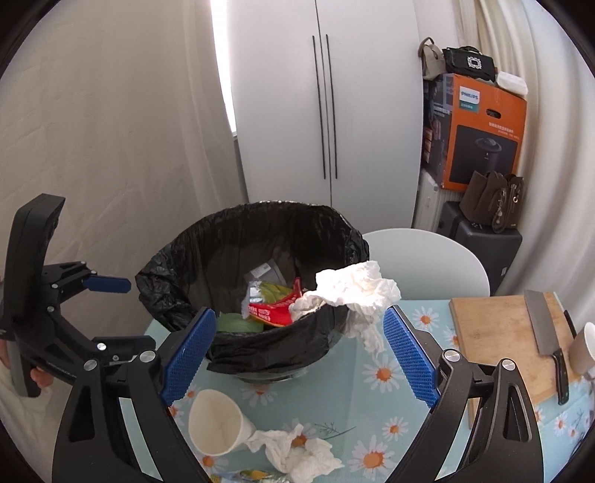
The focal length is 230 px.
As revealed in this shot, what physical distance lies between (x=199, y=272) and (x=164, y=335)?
0.586ft

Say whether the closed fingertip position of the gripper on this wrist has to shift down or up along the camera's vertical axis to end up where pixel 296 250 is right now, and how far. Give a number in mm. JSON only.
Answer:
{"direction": "up", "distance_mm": 30}

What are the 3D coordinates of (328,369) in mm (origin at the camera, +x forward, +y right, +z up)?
(306, 47, -184)

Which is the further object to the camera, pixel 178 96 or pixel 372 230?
pixel 372 230

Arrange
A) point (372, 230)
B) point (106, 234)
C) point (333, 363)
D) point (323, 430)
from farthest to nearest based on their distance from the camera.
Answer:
point (372, 230), point (106, 234), point (333, 363), point (323, 430)

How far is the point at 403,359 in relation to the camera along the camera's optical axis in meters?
0.085

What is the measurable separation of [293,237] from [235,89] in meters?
1.052

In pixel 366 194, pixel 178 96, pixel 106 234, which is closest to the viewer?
pixel 106 234

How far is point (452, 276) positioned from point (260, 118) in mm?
1113

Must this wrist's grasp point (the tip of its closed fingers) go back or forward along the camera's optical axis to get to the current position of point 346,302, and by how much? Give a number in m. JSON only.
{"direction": "forward", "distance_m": 0.043}

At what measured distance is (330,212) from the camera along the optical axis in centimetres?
29.6

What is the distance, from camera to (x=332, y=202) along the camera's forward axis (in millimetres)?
1286

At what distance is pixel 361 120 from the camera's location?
97.9 centimetres

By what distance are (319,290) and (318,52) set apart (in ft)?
3.728

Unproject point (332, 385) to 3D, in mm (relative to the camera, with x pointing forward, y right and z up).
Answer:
(285, 51, -200)

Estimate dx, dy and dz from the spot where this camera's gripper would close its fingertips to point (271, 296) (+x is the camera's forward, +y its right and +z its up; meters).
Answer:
(0.183, -0.036, -0.032)

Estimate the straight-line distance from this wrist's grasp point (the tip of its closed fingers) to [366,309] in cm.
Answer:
6.9

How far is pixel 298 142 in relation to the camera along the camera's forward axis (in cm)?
110.5

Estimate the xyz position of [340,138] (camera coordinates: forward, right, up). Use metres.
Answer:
(1.056, 0.223, 0.551)

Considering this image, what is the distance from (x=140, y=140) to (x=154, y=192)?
0.597ft

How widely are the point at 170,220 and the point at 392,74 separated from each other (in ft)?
3.830

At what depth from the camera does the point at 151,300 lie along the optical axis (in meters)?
0.188

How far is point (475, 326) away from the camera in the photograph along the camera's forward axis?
293mm

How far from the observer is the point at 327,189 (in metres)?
1.243

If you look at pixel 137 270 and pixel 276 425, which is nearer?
pixel 276 425

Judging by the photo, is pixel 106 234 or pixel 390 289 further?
pixel 106 234

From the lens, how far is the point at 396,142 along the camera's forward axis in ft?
3.295
